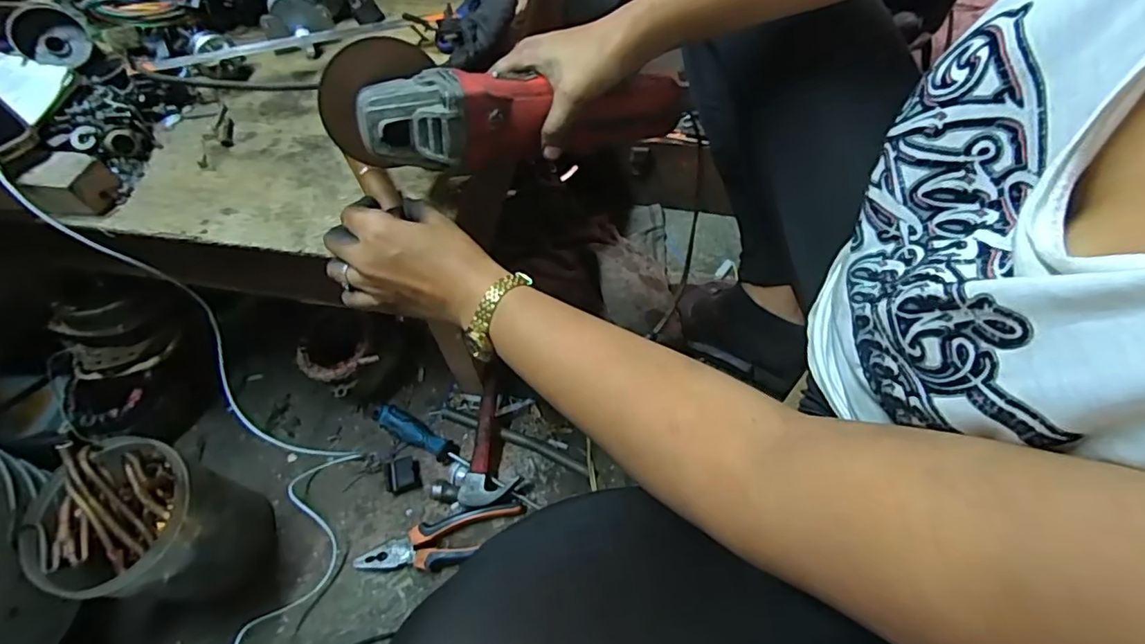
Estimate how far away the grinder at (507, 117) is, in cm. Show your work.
Opposite edges: (318, 82), (669, 132)
Physical size parallel to the image plane ≈ 28.1 cm
Size in pixels = √((669 − 318)² + (132 − 82)²) = 355 px
Focal length ≈ 560 px
Distance from the camera = focal length × physical size / size in pixels = 560 × 28.1 / 355 = 44.3 cm
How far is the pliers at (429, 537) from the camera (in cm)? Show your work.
Opposite edges: (353, 565), (526, 510)
Physical size parallel to the image plane ≈ 20.5 cm
Size in pixels = √((526 − 353)² + (565 − 510)²) = 182 px
Distance from the camera = focal length × physical size / size in pixels = 560 × 20.5 / 182 = 63.1 cm
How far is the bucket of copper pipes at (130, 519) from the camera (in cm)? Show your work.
Opposite edges: (17, 528), (276, 532)
Physical size parallel to the image plane ≈ 26.1 cm
Size in pixels = √((276 − 17)² + (532 − 528)²) = 259 px
Distance from the camera = focal length × physical size / size in pixels = 560 × 26.1 / 259 = 56.4 cm
